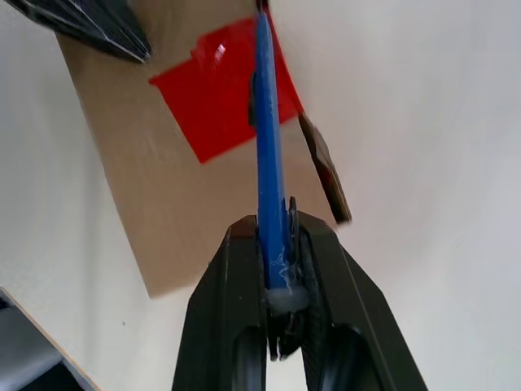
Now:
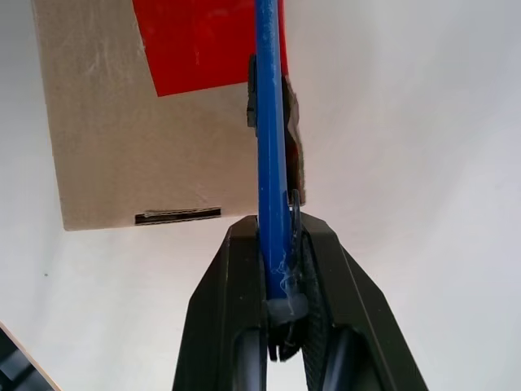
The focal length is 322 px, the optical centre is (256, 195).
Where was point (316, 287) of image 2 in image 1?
on the gripper
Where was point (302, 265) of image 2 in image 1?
on the gripper
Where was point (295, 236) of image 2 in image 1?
on the gripper
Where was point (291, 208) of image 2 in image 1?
on the gripper
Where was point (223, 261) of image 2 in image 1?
on the gripper
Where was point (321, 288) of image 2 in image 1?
on the gripper
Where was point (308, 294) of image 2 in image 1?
on the gripper
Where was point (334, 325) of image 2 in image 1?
on the gripper
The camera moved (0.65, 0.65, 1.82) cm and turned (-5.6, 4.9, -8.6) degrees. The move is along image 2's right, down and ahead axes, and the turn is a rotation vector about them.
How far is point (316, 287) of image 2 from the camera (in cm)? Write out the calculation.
In image 1: it moves with the camera, so can't triangulate
Depth by eye ≈ 6.4 cm
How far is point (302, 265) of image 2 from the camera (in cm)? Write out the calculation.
In image 1: it moves with the camera, so can't triangulate
Depth by eye ≈ 7.3 cm
